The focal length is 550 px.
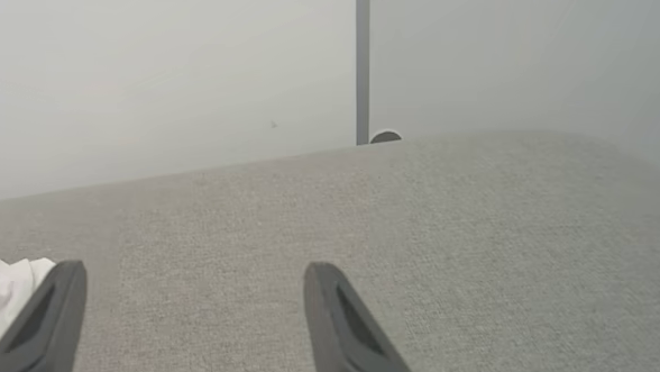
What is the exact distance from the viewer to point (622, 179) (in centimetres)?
44.6

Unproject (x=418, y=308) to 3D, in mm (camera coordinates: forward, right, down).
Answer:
(311, 44, 64)

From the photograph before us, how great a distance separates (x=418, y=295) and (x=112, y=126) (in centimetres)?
44.5

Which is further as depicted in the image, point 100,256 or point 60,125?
point 60,125

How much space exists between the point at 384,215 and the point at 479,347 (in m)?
0.122

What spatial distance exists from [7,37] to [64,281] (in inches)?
22.43

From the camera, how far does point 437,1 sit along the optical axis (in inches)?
28.65

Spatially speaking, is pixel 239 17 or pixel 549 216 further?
pixel 239 17

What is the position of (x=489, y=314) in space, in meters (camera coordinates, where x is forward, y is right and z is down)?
(0.310, 0.078, 0.065)

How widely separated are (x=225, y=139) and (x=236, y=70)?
0.087m

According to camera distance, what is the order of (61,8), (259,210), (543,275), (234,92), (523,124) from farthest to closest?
(523,124) > (234,92) > (61,8) > (259,210) > (543,275)

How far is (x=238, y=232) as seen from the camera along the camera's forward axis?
1.216 feet

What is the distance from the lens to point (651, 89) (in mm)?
867

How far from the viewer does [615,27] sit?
809 mm

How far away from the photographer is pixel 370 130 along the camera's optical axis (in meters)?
0.790

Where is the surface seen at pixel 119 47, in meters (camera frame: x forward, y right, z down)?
(0.586, -0.230, -0.154)

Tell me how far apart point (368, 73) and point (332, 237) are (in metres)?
0.414

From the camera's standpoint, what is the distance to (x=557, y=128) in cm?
85.8

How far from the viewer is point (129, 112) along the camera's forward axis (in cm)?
62.3

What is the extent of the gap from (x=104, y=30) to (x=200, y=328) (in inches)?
16.27

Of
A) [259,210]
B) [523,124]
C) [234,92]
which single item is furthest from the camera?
[523,124]

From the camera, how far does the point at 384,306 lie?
0.311 metres
